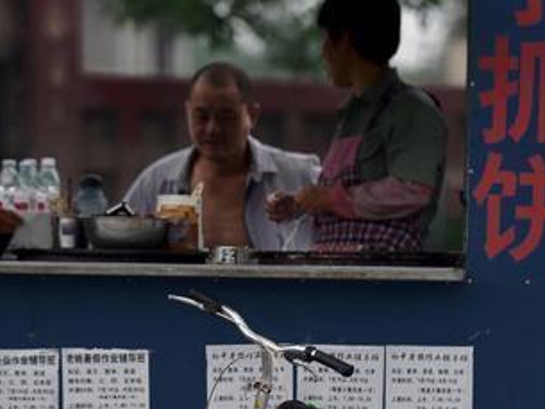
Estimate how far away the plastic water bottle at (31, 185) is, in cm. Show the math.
Endpoints: (29, 158), (32, 211)
Physical size ≈ 17.3 cm
Size in the image = √((32 - 29)² + (211 - 158)²) = 53 px
Focal length ≈ 5300 px
Distance from the camera = focal length · physical size / size in the image = 5300 · 17.3 / 53 = 1730.0 cm
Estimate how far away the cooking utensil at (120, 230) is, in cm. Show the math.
Endpoints: (84, 232), (167, 232)
Physical size ≈ 25.3 cm
Size in the image = 167 - 84 = 83 px
Distance from the camera = focal length · physical size / size in the image = 5300 · 25.3 / 83 = 1615.5 cm
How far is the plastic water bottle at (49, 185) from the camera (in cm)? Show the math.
Endpoints: (44, 156), (57, 212)
Physical size ≈ 18.6 cm
Size in the image = √((57 - 44)² + (212 - 156)²) = 57 px
Distance from the camera = focal length · physical size / size in the image = 5300 · 18.6 / 57 = 1729.5 cm
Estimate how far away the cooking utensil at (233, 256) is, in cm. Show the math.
Endpoints: (209, 255), (251, 255)
Physical size ≈ 12.6 cm
Size in the image = 251 - 209 = 42 px
Distance from the camera = focal length · physical size / size in the image = 5300 · 12.6 / 42 = 1590.0 cm
